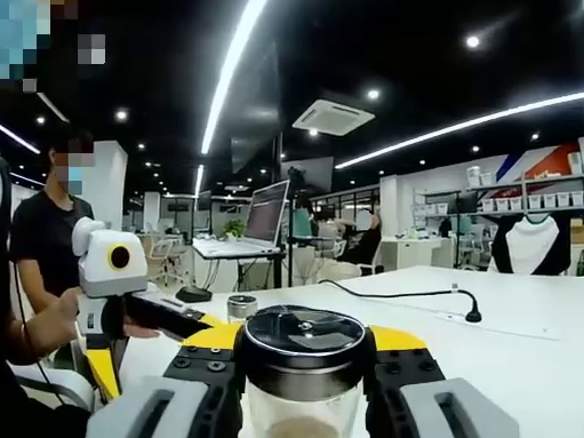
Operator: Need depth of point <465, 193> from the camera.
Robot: Maybe 302.7 centimetres.
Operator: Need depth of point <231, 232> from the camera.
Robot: Maybe 307.0 centimetres.
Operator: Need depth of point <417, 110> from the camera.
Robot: Maybe 319.5 centimetres.
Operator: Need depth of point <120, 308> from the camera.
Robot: Maybe 19.6 centimetres.
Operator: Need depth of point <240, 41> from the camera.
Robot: Maybe 169.4 centimetres.
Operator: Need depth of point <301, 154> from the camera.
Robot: Maybe 519.8 centimetres.
